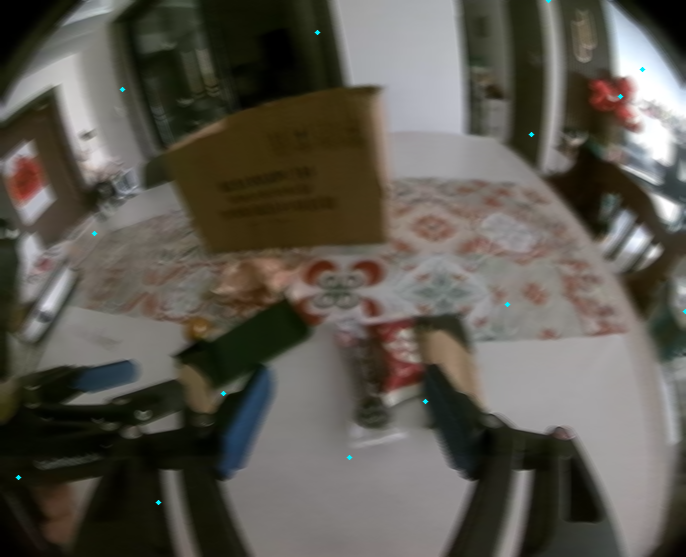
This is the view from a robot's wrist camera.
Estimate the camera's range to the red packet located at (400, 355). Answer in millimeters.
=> 163 mm
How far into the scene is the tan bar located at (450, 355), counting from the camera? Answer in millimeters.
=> 162 mm
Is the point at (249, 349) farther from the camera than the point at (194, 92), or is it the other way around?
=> the point at (194, 92)
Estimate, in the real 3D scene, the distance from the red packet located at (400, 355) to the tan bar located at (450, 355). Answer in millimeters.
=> 35 mm
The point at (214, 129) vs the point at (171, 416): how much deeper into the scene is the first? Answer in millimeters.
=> 113 mm
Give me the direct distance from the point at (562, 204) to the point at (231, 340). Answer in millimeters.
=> 465 mm
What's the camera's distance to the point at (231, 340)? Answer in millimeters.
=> 203 mm
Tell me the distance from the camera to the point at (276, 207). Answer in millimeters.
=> 246 mm
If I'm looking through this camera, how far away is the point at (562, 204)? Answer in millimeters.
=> 283 mm
